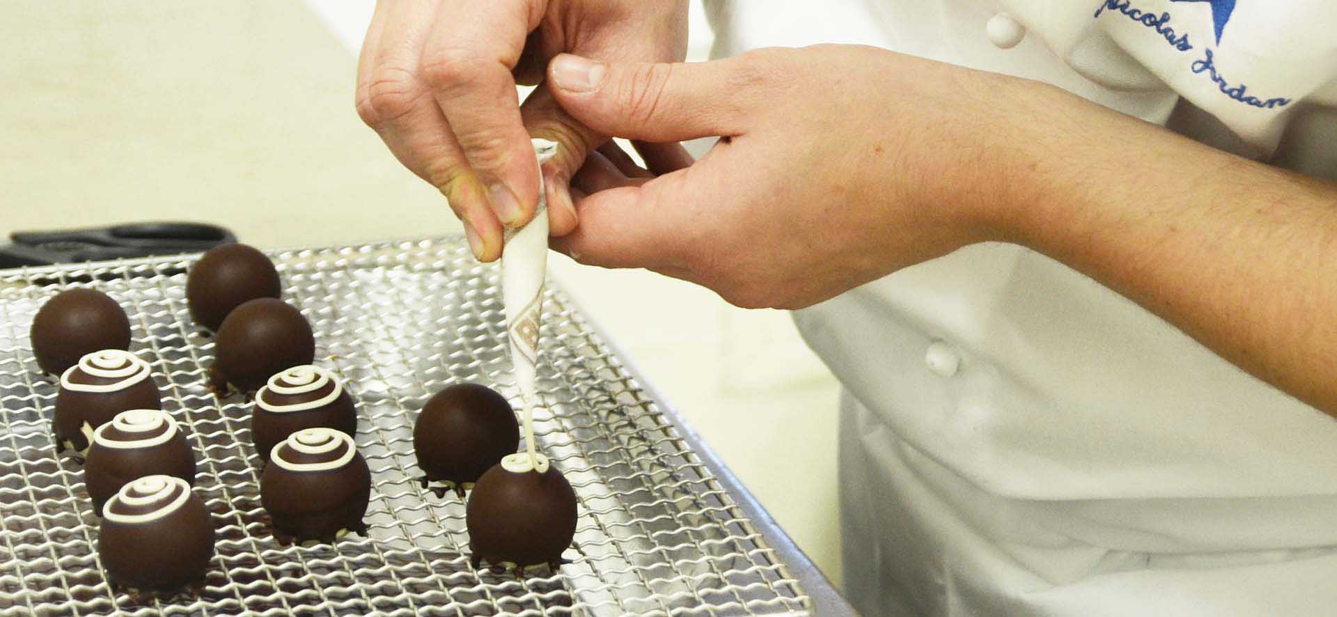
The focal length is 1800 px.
Is the chocolate truffle at [155, 535] more than 1.6 centimeters in width? (yes/no)
Yes.

